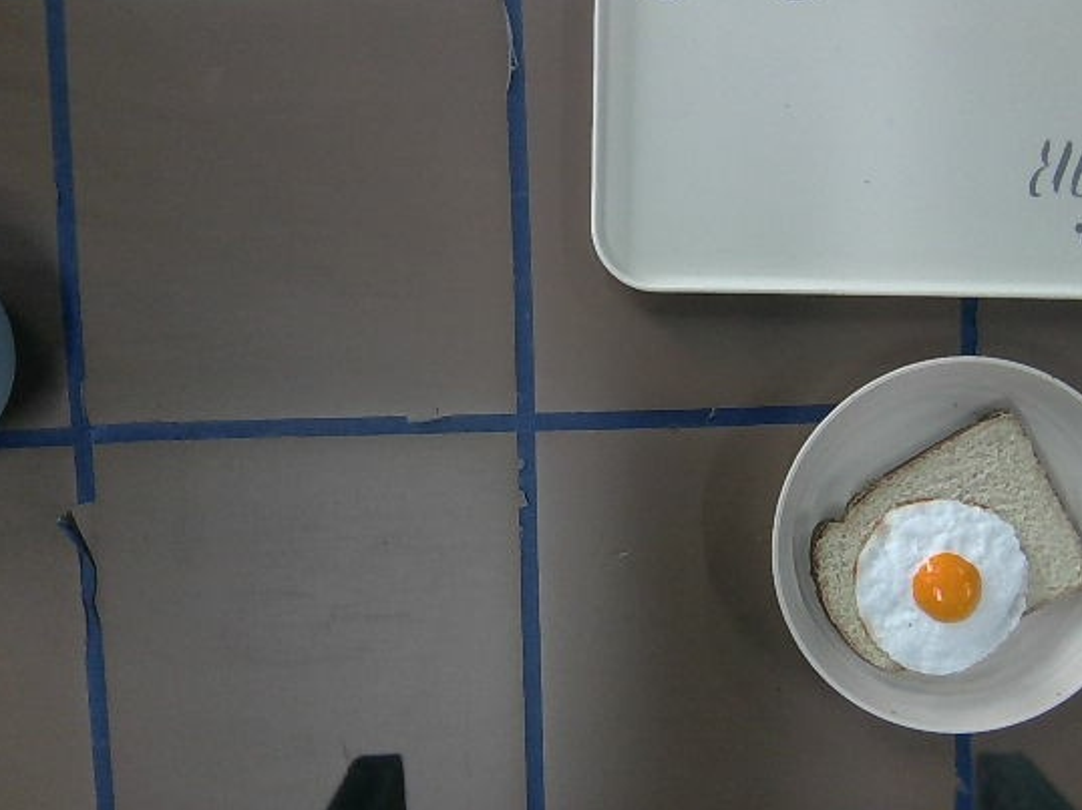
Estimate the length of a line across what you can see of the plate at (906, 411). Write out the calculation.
True size ≈ 19.6 cm
Edge pixels: (962, 358), (962, 730)
Apparent size = 730 - 358 = 372 px
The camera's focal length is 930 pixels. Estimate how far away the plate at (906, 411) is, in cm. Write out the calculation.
Distance = focal length · true size / apparent size = 930 · 19.6 / 372 = 49.0 cm
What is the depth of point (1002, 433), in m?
0.486
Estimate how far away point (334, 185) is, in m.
0.491
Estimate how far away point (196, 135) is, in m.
0.489
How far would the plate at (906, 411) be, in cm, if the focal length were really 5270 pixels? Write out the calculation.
Distance = focal length · true size / apparent size = 5270 · 19.6 / 372 = 277.7 cm
